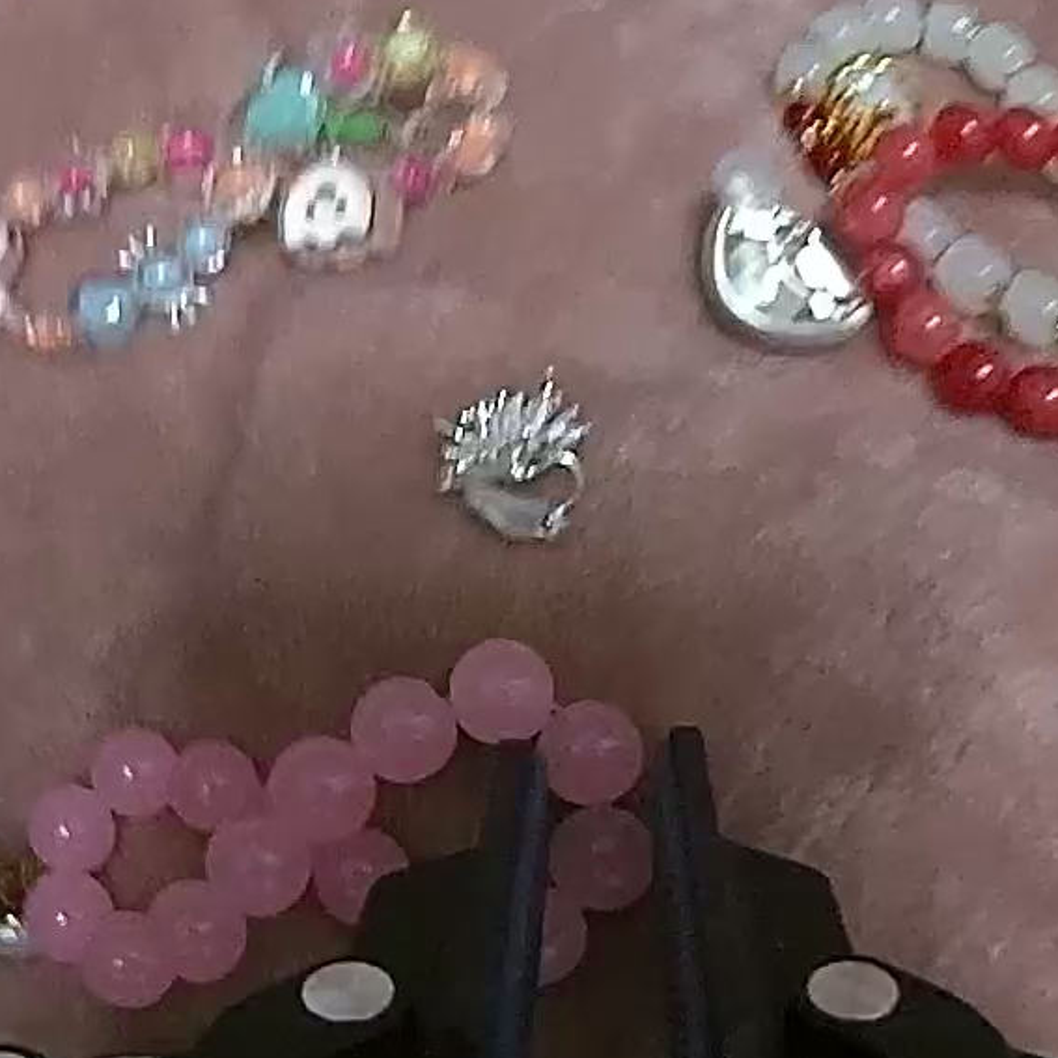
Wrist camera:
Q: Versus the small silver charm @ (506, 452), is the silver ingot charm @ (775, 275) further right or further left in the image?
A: right
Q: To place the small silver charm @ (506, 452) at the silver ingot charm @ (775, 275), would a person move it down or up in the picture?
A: up
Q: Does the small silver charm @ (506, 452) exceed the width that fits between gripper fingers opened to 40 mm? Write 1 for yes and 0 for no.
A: 0
